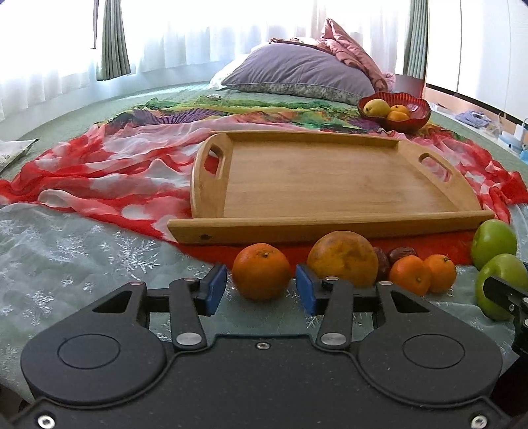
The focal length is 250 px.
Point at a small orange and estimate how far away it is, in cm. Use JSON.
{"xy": [260, 270], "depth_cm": 15.3}
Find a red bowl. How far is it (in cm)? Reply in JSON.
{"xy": [419, 114], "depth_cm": 54.1}
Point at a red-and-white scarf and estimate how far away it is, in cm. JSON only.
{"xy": [109, 174], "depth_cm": 29.9}
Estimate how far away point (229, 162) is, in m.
0.33
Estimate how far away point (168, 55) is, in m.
1.38
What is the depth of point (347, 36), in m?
0.98
